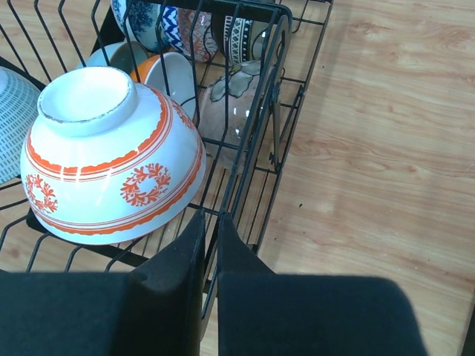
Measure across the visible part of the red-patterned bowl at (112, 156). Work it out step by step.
Physical size ≈ 9.9 cm
Edge pixels: (27, 134), (198, 188)
Size in pixels = sqrt((198 - 27)^2 + (188 - 134)^2) = 179 px
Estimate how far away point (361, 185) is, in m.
0.404
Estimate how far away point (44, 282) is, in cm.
3.4
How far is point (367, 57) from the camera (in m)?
0.436
